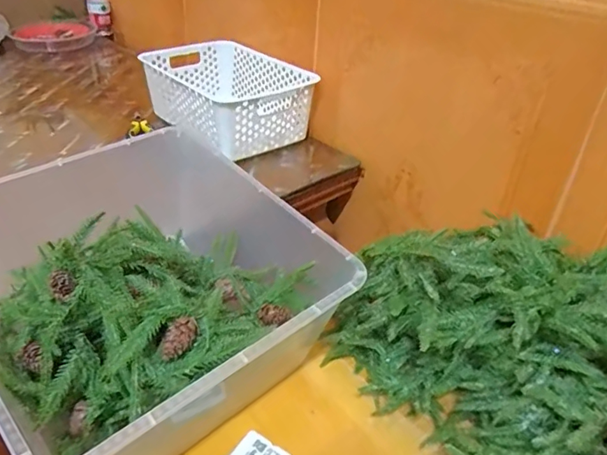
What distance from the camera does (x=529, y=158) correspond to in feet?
2.106

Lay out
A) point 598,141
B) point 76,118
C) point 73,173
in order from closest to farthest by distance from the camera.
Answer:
point 73,173 < point 598,141 < point 76,118

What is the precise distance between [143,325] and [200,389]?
85 mm

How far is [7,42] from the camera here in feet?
4.773

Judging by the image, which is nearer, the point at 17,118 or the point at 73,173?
the point at 73,173

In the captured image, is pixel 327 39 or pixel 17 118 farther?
pixel 17 118

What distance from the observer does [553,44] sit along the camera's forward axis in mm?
586

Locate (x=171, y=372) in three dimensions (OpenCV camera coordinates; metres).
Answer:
(-0.105, 0.115, 0.393)

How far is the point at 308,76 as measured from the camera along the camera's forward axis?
890mm

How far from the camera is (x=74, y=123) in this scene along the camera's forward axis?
3.241ft

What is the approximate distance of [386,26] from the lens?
2.465 feet

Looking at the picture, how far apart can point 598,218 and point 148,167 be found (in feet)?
1.726

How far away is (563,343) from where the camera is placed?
17.99 inches

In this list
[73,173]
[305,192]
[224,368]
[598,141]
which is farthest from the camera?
[305,192]

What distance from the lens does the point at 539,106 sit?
609 millimetres

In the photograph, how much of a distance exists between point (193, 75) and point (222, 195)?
482 mm

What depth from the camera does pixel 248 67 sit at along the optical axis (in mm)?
1062

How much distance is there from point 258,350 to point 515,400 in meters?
0.222

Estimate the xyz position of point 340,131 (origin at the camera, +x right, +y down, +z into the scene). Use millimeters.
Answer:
(63, -170, 896)

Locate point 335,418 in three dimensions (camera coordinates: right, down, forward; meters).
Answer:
(0.030, 0.181, 0.481)

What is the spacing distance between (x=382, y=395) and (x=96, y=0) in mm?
1658

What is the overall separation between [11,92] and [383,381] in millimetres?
1126

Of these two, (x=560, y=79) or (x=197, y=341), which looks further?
(x=560, y=79)
